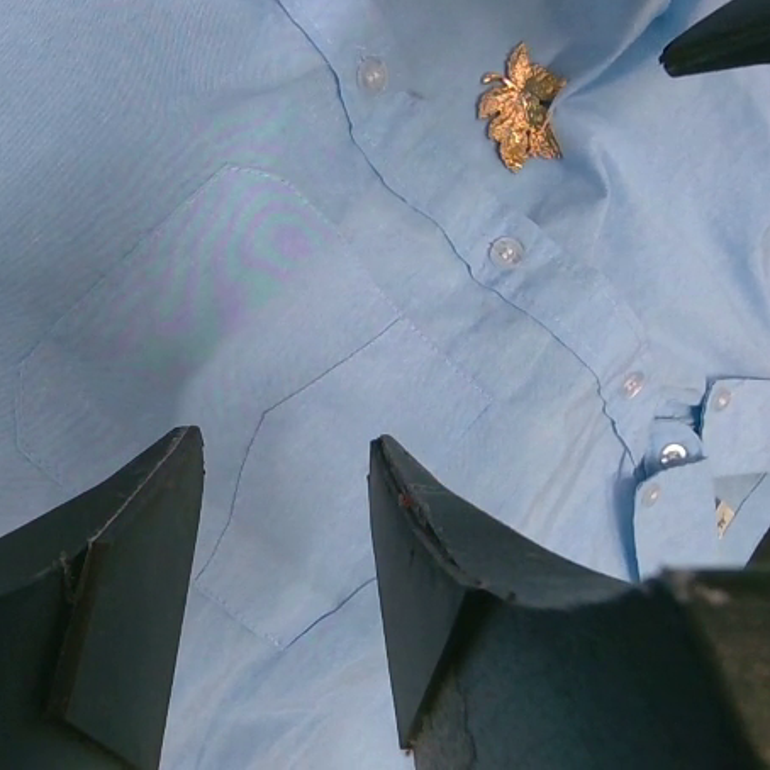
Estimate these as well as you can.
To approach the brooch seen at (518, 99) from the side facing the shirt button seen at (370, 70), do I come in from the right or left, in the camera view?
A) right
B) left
B) left
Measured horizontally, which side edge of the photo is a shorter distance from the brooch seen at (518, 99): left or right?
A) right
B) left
A) right
